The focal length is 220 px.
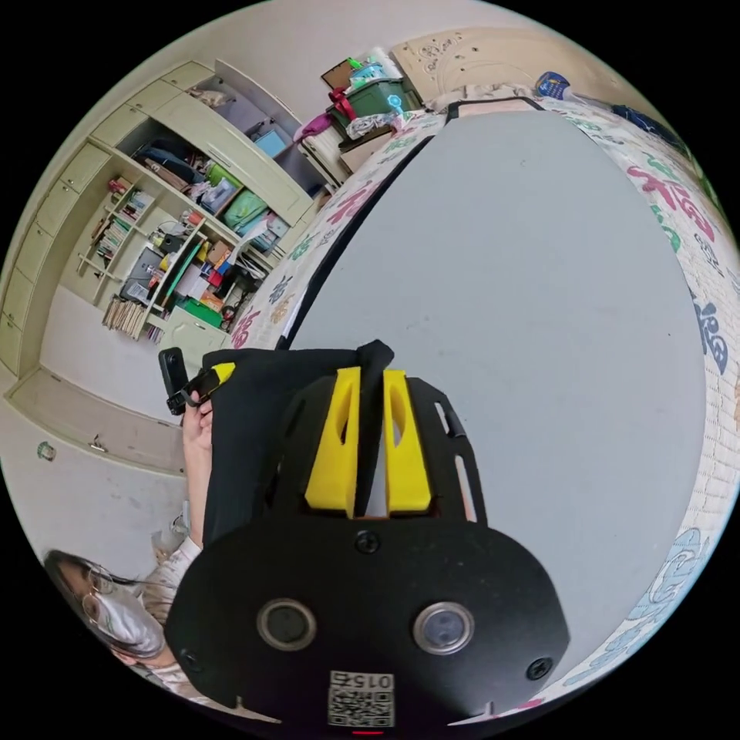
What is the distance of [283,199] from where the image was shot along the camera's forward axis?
2335mm

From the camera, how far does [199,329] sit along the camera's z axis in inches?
86.65

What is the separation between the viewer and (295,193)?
2428mm

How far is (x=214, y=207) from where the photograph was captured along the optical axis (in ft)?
5.887

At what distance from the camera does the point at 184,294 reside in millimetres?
2148

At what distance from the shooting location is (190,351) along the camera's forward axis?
2.175m

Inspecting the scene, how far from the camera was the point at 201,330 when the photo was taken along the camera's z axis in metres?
2.229

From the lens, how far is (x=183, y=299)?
2193mm

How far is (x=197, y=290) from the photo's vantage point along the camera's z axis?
7.514ft
